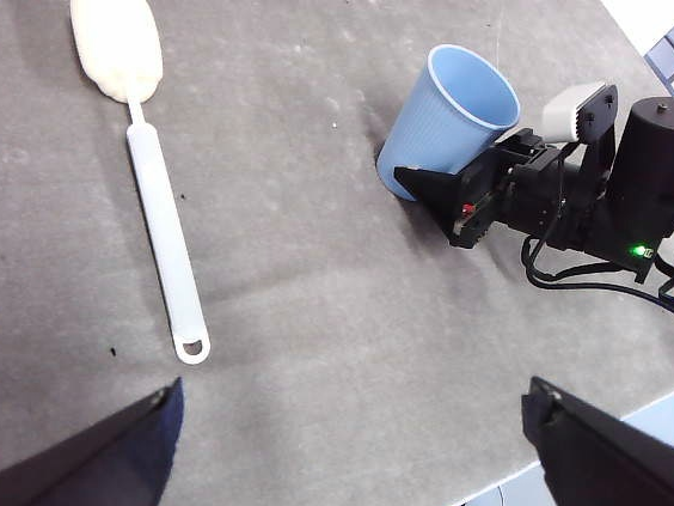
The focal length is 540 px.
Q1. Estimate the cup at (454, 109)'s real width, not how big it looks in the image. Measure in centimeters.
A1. 6.8 centimeters

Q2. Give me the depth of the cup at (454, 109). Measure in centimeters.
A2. 35.8 centimeters

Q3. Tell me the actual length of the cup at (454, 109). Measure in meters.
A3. 0.122 meters

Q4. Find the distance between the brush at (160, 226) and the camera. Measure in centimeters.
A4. 33.3 centimeters

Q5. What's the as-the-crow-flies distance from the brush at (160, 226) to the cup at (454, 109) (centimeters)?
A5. 20.3 centimeters

